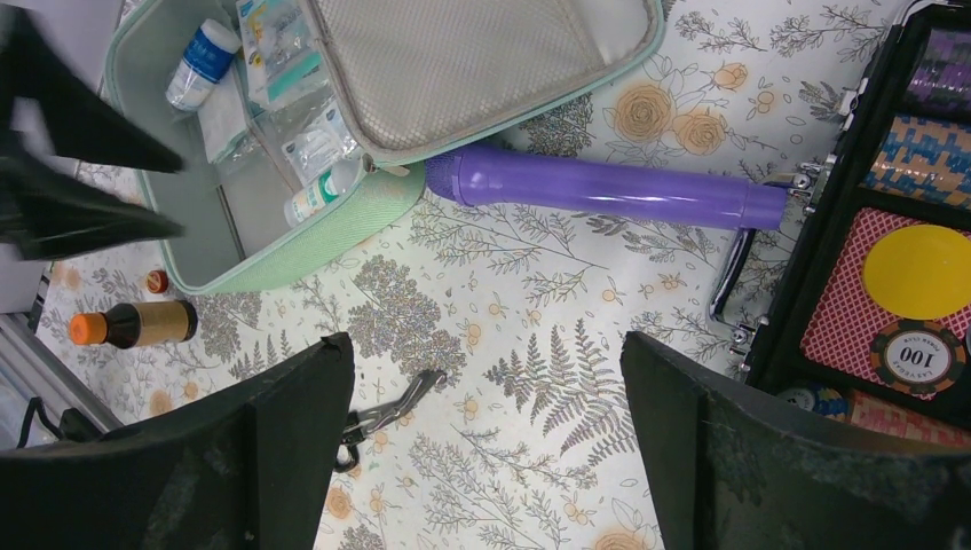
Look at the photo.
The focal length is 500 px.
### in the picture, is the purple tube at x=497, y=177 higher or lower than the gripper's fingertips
higher

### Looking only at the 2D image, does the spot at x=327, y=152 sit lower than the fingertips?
no

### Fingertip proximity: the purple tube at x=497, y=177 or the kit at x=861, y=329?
the purple tube

